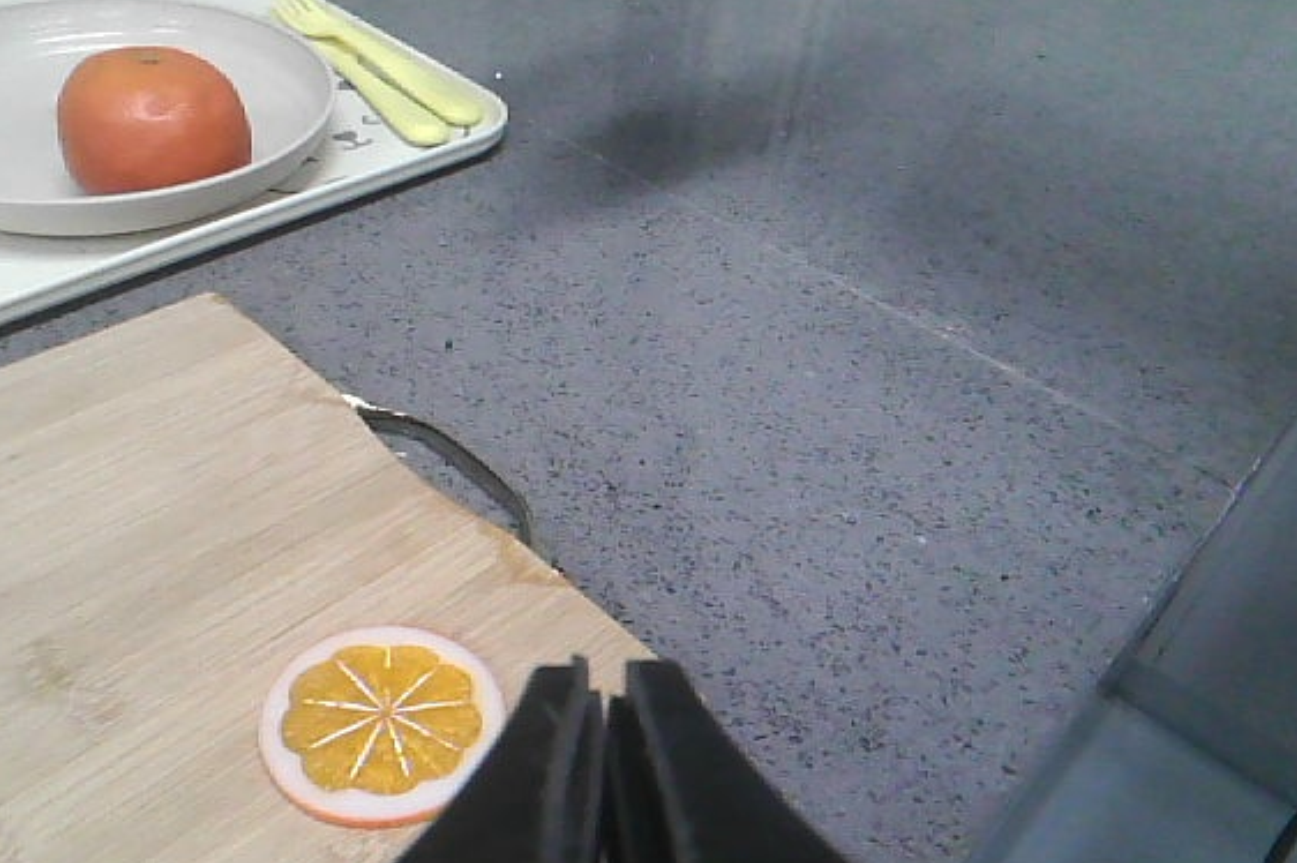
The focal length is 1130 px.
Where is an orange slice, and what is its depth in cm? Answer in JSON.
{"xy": [384, 716], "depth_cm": 27.8}
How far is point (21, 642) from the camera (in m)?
0.290
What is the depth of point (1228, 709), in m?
1.286
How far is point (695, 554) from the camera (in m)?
0.356
